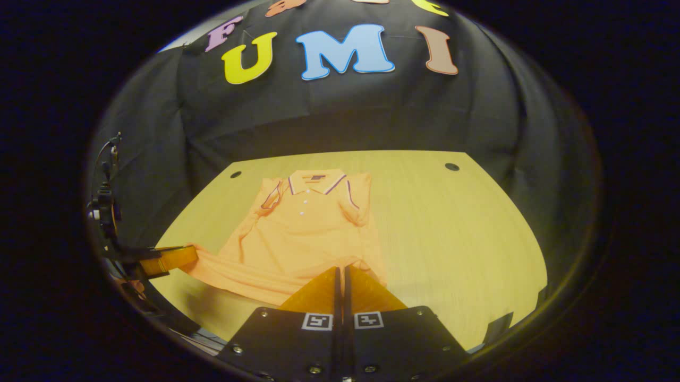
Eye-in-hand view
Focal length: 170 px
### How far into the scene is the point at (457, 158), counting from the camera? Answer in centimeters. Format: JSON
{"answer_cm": 53.8}

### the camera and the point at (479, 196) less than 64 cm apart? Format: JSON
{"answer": true}

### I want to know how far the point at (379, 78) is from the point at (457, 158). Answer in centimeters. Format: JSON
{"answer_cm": 45.3}

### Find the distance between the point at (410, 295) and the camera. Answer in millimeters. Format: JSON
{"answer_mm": 210}

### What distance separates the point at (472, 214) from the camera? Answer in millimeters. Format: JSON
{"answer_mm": 318}

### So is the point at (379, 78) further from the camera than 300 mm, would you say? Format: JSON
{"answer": true}

